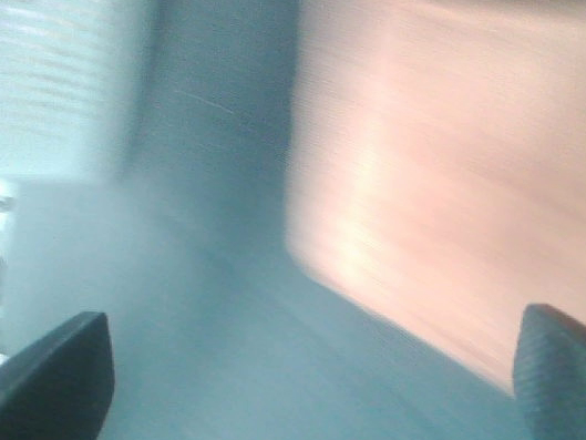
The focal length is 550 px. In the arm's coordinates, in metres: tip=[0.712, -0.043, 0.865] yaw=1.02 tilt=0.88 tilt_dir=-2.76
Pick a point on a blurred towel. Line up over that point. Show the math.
Blurred towel: at (443, 157)
Where the gripper would land: (527, 317)
Error right in the picture ≈ -0.031 m
Error up in the picture ≈ 0.064 m
Picture right, in the arm's axes = (cos(yaw), sin(yaw)) = (cos(1.02), sin(1.02)) = (0.523, 0.852)
Picture up, in the arm's axes = (-sin(yaw), cos(yaw)) = (-0.852, 0.523)
Move = error right × picture right + error up × picture up = -0.031 × (0.523, 0.852) + 0.064 × (-0.852, 0.523) = (-0.071, 0.007) m
Goal = tip + move = (0.712, -0.043) + (-0.071, 0.007) = (0.641, -0.036) m
Distance to move = √((-0.071)² + 0.007²) = 0.071 m
Lined up before the move (within 0.02 m)? 0.071 ≥ 0.02, so no
